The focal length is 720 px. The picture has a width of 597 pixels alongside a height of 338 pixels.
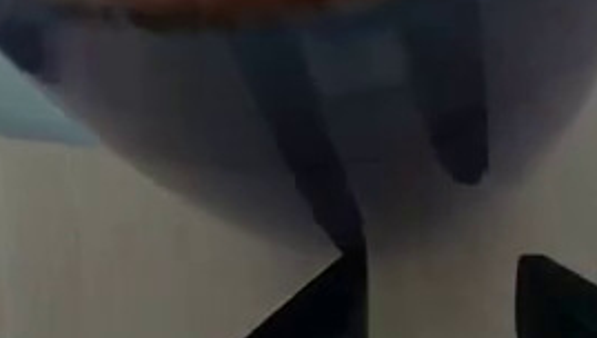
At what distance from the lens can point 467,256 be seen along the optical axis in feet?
0.428

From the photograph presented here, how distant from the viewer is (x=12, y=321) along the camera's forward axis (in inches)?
5.52

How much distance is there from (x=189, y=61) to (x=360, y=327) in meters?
0.045

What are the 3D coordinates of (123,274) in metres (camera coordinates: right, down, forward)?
(-0.033, 0.020, 0.141)

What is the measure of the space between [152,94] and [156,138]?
1.1cm

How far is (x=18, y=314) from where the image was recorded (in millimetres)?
141

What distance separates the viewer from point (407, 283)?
0.130 meters

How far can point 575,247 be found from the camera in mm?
128

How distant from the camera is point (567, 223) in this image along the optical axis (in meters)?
0.130

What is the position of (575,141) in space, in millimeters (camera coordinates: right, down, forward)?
(55, -5, 137)

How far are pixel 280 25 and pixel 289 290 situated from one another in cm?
8.7

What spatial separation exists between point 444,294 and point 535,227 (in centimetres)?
2.2

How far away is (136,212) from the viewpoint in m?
0.146

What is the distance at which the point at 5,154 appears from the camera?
0.155 m

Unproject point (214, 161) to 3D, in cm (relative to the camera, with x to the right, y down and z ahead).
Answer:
(-0.9, -0.1, 7.9)

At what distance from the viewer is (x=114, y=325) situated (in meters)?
0.137
